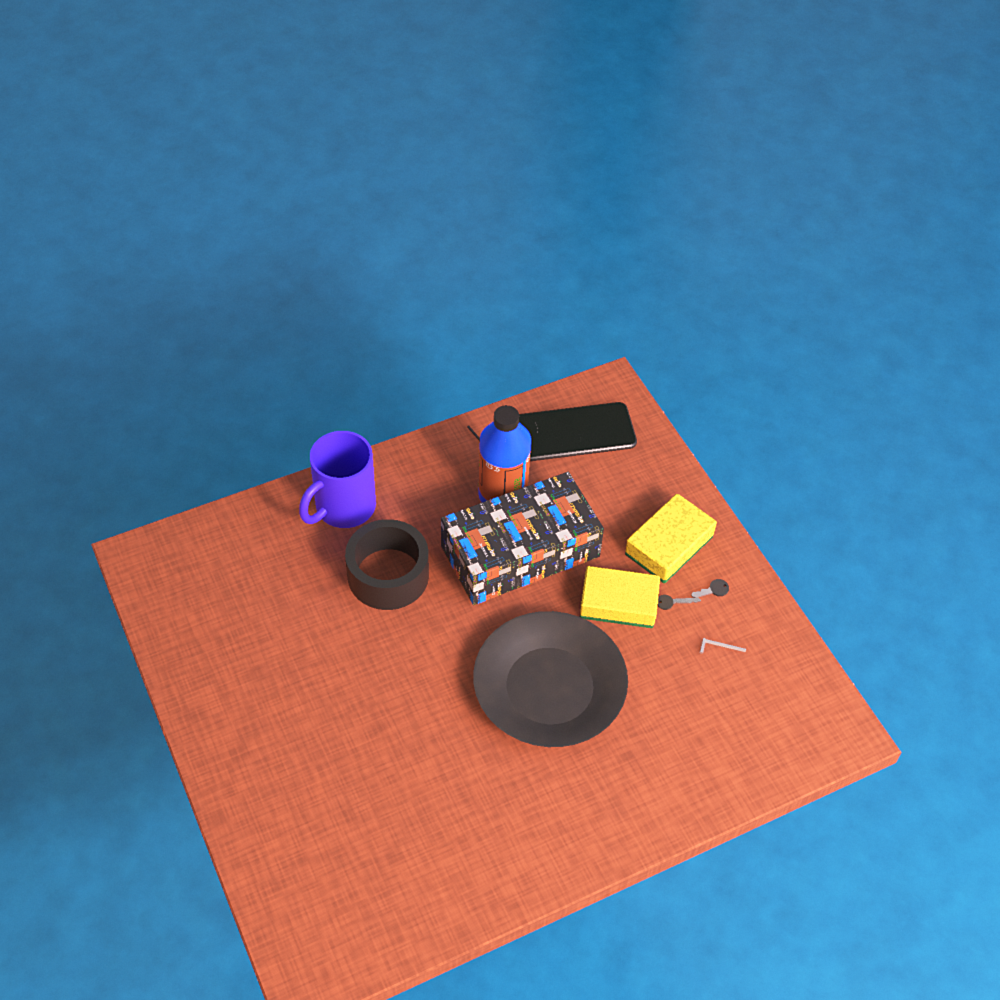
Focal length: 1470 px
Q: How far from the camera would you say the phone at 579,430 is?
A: It's roughly 1.90 metres from the lens.
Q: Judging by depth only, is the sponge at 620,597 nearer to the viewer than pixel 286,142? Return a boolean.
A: True
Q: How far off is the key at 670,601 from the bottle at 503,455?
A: It's about 0.26 metres.
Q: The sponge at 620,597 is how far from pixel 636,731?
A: They're about 0.16 metres apart.
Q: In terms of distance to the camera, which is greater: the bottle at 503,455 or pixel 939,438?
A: Pixel 939,438, I'd say.
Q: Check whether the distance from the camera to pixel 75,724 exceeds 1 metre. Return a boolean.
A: True
